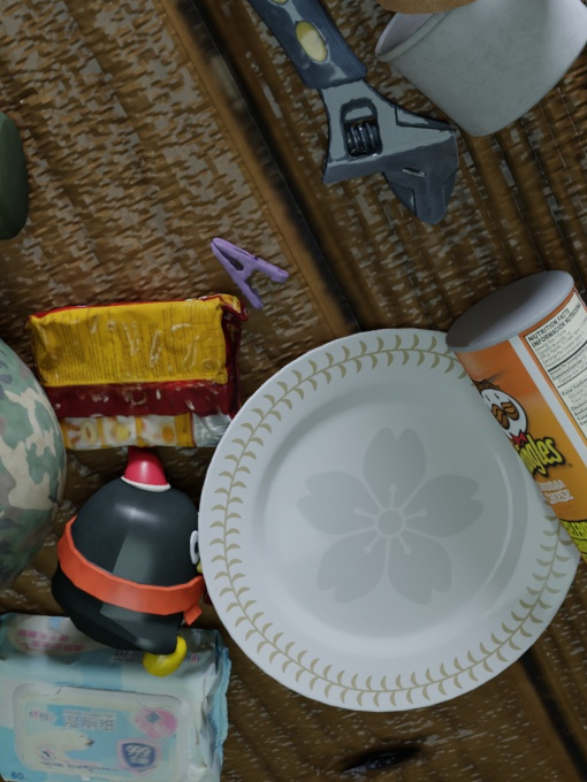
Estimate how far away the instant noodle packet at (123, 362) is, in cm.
64.6
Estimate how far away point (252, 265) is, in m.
0.621
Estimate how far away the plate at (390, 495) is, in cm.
65.2
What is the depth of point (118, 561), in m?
0.618
